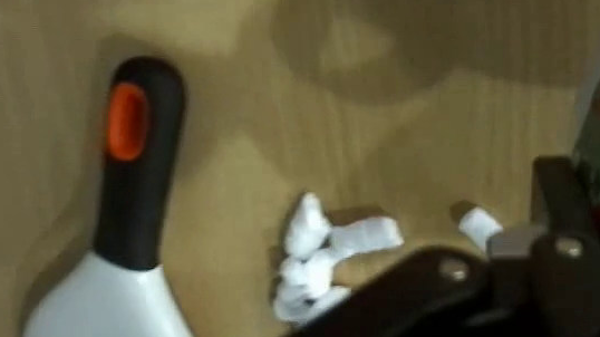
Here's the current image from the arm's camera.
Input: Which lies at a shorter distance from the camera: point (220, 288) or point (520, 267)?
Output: point (520, 267)
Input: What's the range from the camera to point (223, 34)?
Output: about 36.3 cm
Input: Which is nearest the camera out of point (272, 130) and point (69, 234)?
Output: point (272, 130)
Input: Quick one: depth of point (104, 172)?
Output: about 40.9 cm
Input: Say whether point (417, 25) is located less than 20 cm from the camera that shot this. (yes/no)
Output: no
